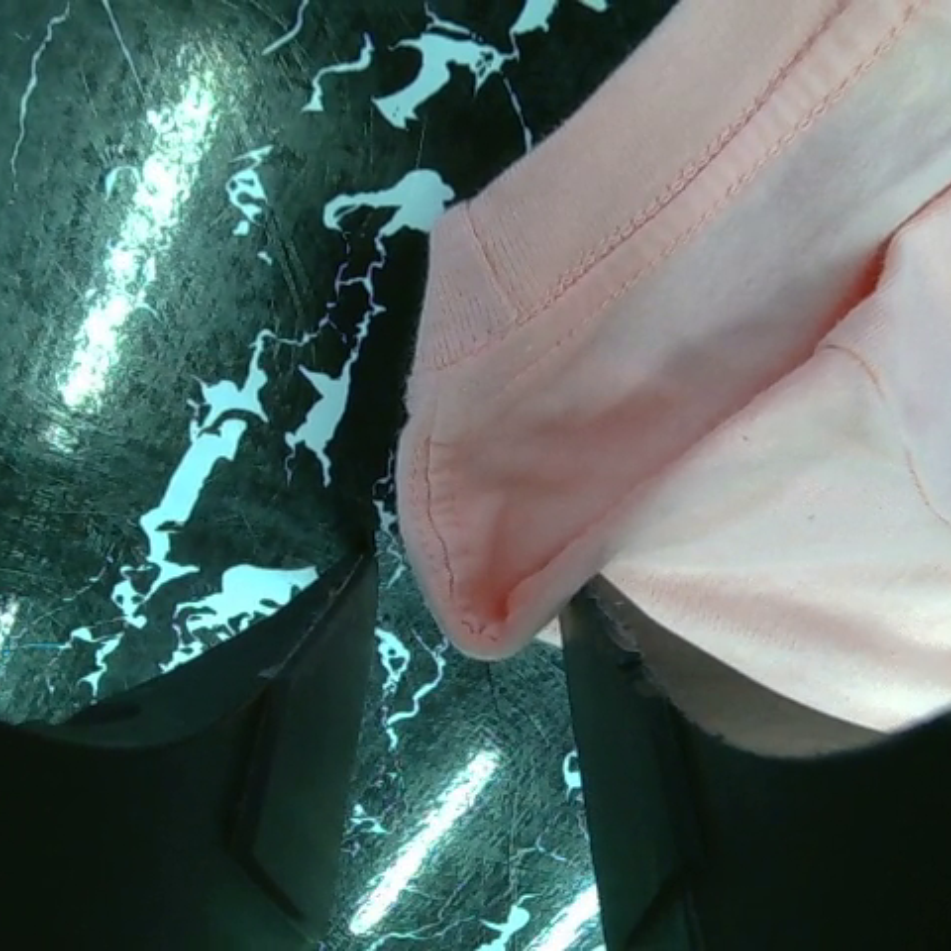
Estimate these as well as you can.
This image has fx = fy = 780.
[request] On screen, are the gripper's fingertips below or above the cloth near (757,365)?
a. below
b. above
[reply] a. below
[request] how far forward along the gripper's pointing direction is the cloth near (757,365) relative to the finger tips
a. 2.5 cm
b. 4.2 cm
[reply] a. 2.5 cm
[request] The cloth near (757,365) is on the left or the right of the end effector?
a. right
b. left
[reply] a. right
